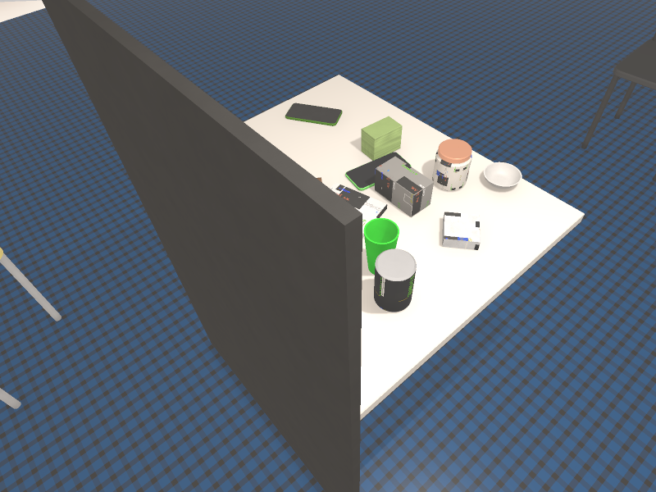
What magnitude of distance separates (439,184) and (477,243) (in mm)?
198

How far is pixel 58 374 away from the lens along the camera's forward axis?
1.828 metres

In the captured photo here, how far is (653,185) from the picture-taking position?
2.337m

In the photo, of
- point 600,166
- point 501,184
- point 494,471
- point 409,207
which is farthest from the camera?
point 600,166

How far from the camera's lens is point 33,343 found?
6.317ft

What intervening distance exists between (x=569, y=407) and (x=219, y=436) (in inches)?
48.86

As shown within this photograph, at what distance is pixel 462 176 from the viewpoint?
3.524 feet

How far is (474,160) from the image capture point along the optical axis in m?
1.176

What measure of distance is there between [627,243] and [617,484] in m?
1.084

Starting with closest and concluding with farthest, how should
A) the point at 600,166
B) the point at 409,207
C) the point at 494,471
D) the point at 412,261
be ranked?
1. the point at 412,261
2. the point at 409,207
3. the point at 494,471
4. the point at 600,166

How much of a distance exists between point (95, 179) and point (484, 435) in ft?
7.564

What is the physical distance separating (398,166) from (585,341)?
1.248 m

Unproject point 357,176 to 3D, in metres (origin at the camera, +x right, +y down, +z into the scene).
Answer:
(0.072, -0.170, 1.145)

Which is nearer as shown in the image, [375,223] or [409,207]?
[375,223]

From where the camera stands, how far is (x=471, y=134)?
267.3 cm

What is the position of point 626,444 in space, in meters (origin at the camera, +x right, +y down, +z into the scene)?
(1.000, 0.665, 1.559)

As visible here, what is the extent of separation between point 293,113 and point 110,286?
1.294 meters

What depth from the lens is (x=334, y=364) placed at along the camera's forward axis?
2.068ft

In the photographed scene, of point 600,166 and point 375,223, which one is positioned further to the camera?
point 600,166

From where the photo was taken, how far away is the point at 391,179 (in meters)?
1.041

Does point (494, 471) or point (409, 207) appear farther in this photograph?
point (494, 471)

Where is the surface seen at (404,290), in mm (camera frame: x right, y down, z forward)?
(139, 81, 845)

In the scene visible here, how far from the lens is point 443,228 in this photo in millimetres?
1018
